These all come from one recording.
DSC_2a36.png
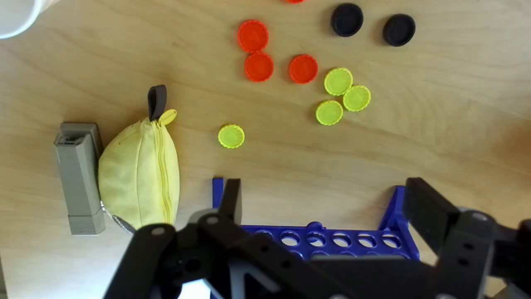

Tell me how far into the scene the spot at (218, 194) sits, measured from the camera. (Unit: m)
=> around 0.411 m
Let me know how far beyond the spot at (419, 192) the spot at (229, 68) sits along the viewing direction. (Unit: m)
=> around 0.188 m
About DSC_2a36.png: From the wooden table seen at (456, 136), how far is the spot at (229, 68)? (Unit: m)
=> around 0.300 m
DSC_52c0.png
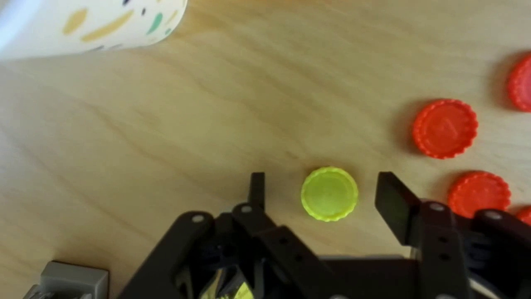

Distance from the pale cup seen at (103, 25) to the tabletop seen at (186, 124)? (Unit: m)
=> around 0.086 m
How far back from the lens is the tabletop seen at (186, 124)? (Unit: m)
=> around 0.169 m
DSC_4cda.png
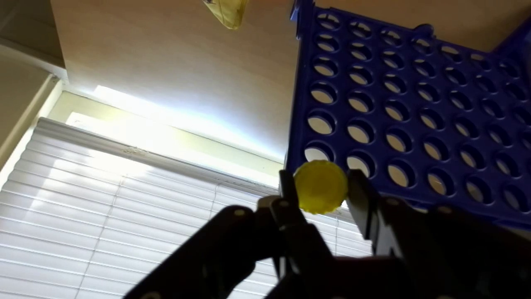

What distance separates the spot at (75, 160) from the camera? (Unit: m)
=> around 0.590 m
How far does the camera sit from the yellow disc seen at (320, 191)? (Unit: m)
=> around 0.157 m
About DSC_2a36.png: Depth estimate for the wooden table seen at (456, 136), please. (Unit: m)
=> around 0.393 m
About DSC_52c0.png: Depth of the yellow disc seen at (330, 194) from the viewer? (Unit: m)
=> around 0.172 m
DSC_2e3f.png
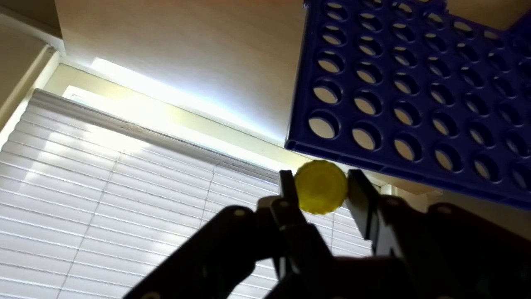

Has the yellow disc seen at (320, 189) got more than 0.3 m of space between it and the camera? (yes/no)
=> no
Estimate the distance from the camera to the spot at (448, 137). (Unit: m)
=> around 0.246 m
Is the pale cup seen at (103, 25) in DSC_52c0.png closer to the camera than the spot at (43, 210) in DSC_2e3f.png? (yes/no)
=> yes
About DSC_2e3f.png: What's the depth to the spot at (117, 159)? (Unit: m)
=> around 0.599 m
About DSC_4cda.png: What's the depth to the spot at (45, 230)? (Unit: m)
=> around 0.528 m
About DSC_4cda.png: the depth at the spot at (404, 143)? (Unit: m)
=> around 0.267 m
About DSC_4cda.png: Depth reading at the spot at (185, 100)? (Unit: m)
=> around 0.596 m
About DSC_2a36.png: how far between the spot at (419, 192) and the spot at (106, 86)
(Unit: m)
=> around 0.328 m
